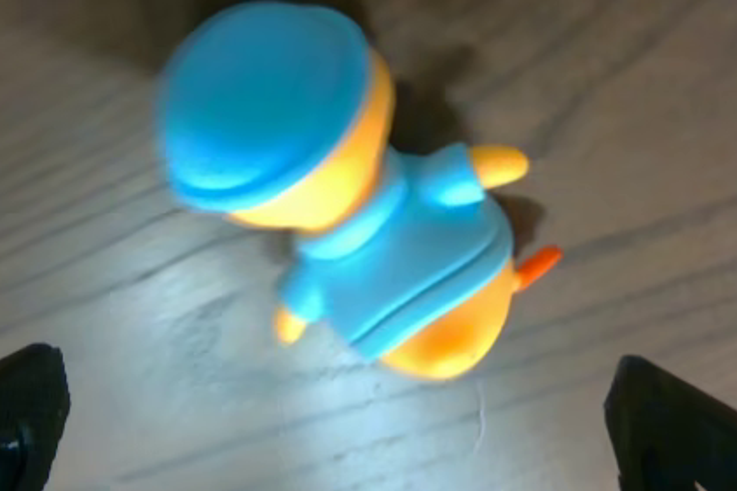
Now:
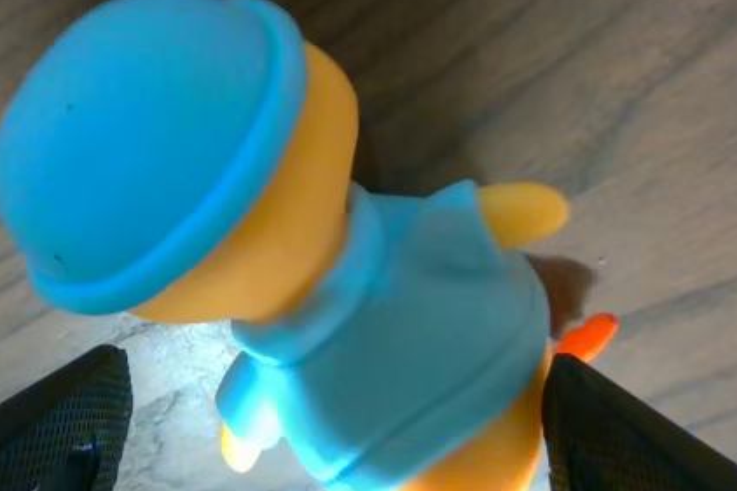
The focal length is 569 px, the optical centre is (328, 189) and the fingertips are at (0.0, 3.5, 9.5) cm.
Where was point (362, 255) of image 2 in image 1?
[389, 189]
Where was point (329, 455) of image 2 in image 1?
[356, 323]
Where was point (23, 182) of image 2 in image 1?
[184, 128]
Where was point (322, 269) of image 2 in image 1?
[362, 197]
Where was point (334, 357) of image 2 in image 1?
[373, 252]
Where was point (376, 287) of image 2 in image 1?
[397, 210]
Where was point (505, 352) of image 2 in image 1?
[479, 258]
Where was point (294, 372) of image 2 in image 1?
[345, 262]
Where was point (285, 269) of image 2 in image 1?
[341, 195]
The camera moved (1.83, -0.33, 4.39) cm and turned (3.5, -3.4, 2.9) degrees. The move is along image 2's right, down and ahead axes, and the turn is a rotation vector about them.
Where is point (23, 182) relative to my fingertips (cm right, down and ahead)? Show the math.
Match in image 1: (184, 128)
Lens distortion: small
Corrected for the turn = (184, 128) rotated by (-3.5, 3.4, -2.9) degrees = (218, 170)
Parallax in x = 218 - 23 = 195 px
Pixels from centre = 218 - 328 = -110 px
Depth = (focal length * move right - pixels from centre * move ahead) / parallax = (569 * 1.83 - (-110) * 4.39) / 195 = (1041.27 - (-482.9)) / 195 = 1524.17 / 195 = 7.8 cm
Right of the camera = (x - centre x) * depth / focal length = (23 - 328) * 7.8 / 569 = -4.2 cm
Down from the camera = (y - centre y) * depth / focal length = (182 - 189) * 7.8 / 569 = -0.1 cm
Offset = (right, down, depth) - fingertips = (-4.2, -0.1, 7.8) - (0.0, 3.5, 9.5) = (-4.2, -3.6, -1.7) cm
Between the fingers? no
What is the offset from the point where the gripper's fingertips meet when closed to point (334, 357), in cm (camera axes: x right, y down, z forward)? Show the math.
Match in image 1: (373, 252)
Lens distortion: small
Corrected for the turn = (373, 252) rotated by (-3.5, 3.4, -2.9) degrees = (412, 285)
Parallax in x = 412 - 334 = 78 px
Pixels from centre = 412 - 328 = 84 px
Depth = (focal length * move right - pixels from centre * move ahead) / parallax = (569 * 1.83 - 84 * 4.39) / 78 = (1041.27 - 368.76) / 78 = 672.51 / 78 = 8.6 cm
Right of the camera = (x - centre x) * depth / focal length = (334 - 328) * 8.6 / 569 = 0.1 cm
Down from the camera = (y - centre y) * depth / focal length = (357 - 189) * 8.6 / 569 = 2.5 cm
Offset = (right, down, depth) - fingertips = (0.1, 2.5, 8.6) - (0.0, 3.5, 9.5) = (0.1, -1.0, -0.9) cm
Between the fingers? maybe
